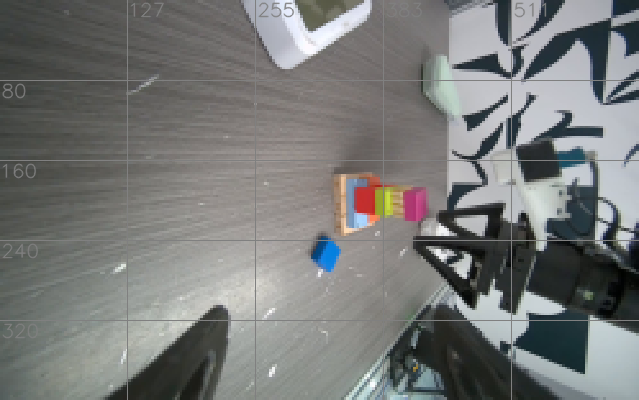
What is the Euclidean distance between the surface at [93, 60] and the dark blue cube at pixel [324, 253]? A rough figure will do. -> 242 mm
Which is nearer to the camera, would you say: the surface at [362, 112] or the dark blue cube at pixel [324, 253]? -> the dark blue cube at pixel [324, 253]
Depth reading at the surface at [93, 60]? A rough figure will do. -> 136 mm
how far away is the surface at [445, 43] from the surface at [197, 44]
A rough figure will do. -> 663 mm
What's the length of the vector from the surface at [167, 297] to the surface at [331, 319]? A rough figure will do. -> 206 mm
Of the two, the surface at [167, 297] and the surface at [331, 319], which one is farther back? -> the surface at [331, 319]
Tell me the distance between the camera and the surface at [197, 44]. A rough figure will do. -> 177 mm
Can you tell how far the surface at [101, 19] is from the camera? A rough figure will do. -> 138 mm
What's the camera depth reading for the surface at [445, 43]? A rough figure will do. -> 608 mm
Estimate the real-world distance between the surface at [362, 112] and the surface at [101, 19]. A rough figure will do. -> 284 mm
